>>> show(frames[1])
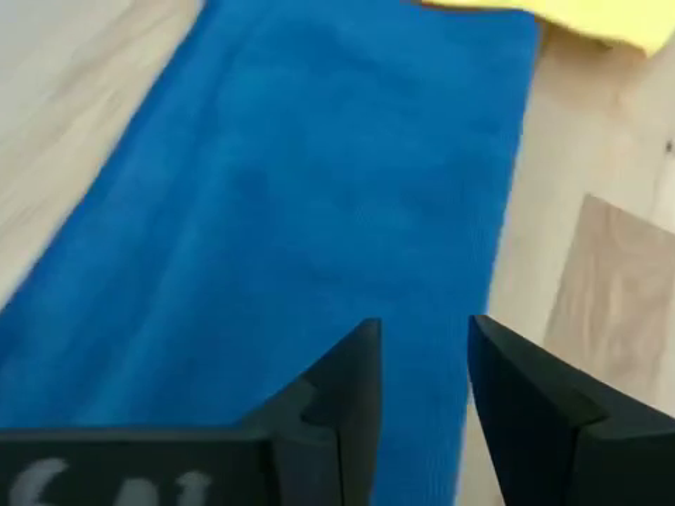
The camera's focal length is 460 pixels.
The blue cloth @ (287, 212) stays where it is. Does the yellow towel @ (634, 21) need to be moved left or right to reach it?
left
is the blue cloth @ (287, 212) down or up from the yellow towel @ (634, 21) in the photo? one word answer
down
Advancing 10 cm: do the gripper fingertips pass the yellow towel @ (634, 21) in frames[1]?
no
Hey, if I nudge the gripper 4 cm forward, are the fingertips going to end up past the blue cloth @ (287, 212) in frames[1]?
no
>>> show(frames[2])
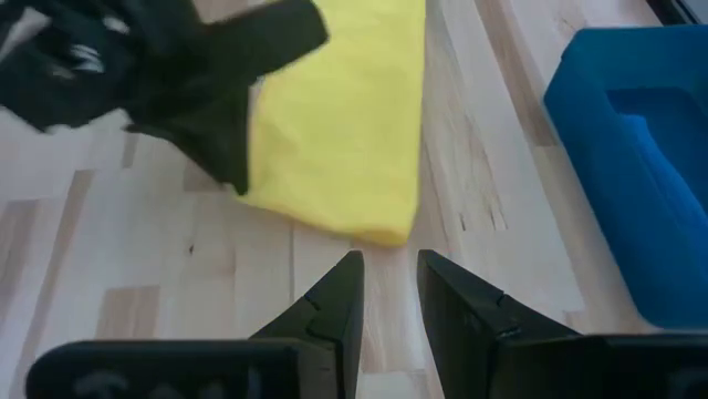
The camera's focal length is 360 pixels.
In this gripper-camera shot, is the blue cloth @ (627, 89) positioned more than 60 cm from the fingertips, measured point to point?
no
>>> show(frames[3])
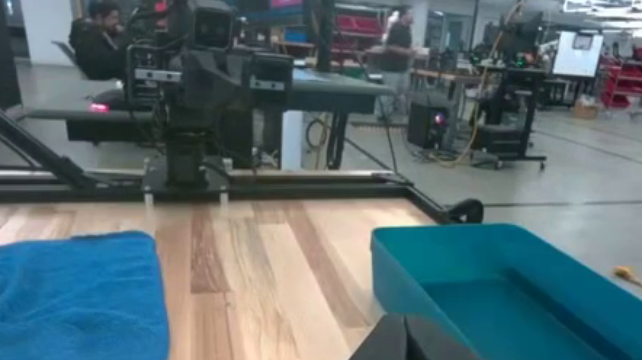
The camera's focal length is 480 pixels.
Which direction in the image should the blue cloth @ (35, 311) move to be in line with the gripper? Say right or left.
right
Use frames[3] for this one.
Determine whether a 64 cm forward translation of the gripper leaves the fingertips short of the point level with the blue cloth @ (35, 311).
no
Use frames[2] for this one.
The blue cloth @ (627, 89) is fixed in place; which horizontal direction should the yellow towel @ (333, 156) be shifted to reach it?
right
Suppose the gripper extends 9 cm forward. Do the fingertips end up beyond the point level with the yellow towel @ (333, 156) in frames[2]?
no
